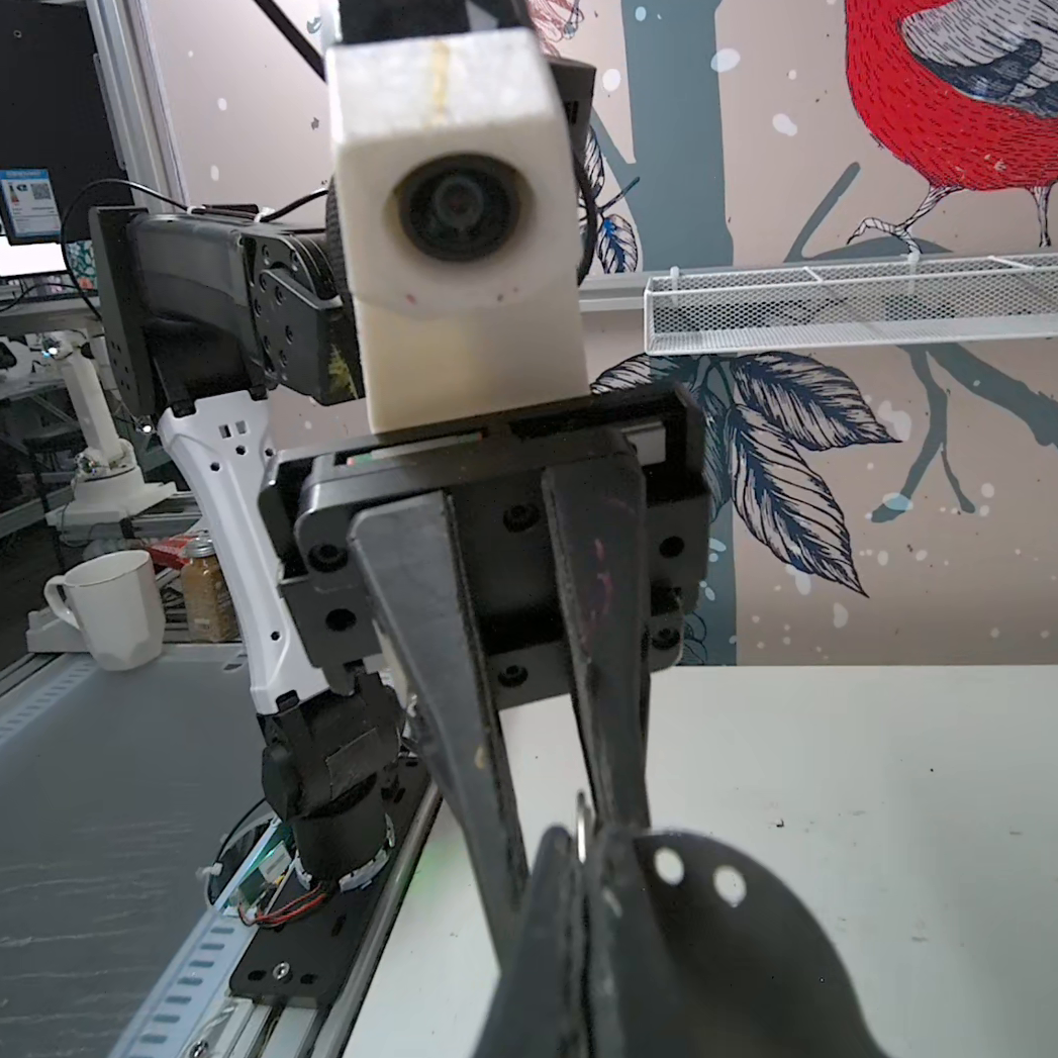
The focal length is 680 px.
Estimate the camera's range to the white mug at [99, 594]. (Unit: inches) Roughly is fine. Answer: 29 inches
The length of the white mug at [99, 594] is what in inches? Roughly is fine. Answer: 5 inches
